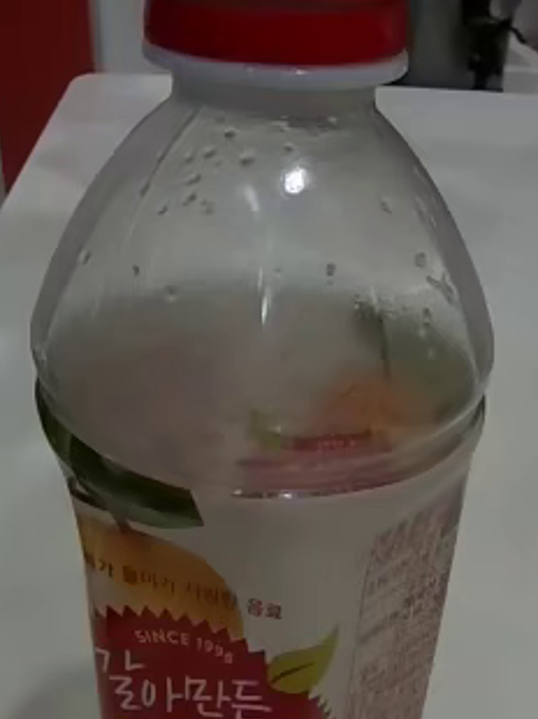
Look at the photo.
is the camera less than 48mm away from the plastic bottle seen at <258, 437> no
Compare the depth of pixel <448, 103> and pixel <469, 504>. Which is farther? pixel <448, 103>
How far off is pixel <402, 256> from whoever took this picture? 111mm
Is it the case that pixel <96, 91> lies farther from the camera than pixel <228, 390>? yes
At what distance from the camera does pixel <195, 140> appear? 110mm
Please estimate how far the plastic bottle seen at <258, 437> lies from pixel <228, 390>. 6mm
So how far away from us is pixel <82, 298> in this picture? 114mm
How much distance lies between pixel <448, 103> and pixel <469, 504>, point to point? 671mm
